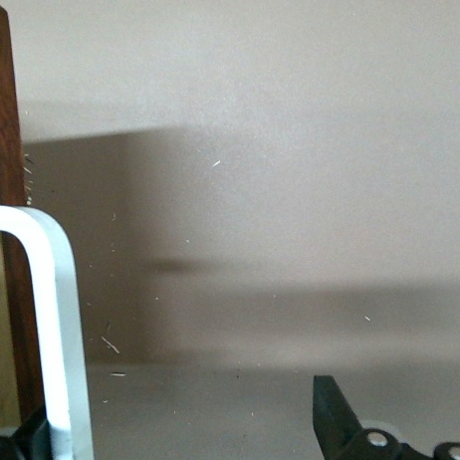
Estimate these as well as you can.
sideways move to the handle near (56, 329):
left by 3.8 centimetres
